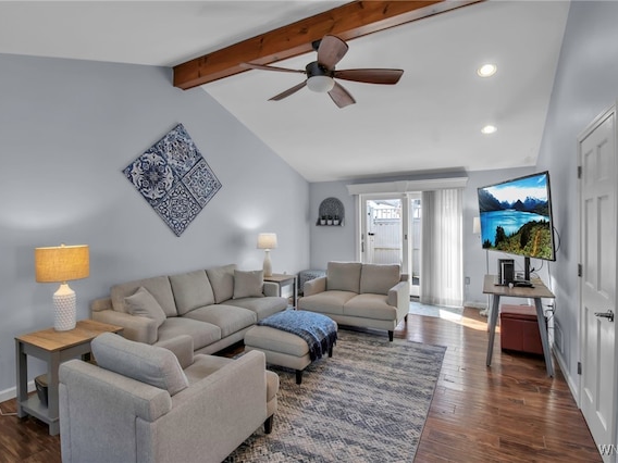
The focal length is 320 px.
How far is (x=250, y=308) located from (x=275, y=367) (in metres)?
0.88

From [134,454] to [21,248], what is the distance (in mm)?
2272

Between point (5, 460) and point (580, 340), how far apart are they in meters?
4.05

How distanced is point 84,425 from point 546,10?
4.25 metres

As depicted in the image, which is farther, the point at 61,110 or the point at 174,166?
the point at 174,166

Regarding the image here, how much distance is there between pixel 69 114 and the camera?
3078 mm

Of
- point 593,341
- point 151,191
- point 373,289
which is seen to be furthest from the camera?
point 373,289

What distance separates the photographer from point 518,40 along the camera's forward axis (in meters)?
2.86

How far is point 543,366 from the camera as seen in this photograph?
321 centimetres

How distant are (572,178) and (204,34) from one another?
3529mm

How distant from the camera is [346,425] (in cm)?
233

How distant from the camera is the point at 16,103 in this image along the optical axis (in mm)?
2766

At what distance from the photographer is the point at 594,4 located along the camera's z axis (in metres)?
2.03

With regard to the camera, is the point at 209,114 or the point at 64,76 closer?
the point at 64,76

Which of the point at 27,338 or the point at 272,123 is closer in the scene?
the point at 27,338

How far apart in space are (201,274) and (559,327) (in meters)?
4.07

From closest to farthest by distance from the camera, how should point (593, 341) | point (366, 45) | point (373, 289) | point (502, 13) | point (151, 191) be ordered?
point (593, 341), point (502, 13), point (366, 45), point (151, 191), point (373, 289)

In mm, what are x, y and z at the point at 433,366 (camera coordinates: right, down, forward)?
(1266, 1376, 3258)

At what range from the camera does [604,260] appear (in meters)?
1.95

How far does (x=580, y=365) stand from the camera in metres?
2.46

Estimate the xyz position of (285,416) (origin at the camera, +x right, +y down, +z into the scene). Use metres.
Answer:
(-0.18, 1.40, 2.45)

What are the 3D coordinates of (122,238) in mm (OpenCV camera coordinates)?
(-2026, 77, 3556)

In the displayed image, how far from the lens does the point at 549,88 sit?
3.43m
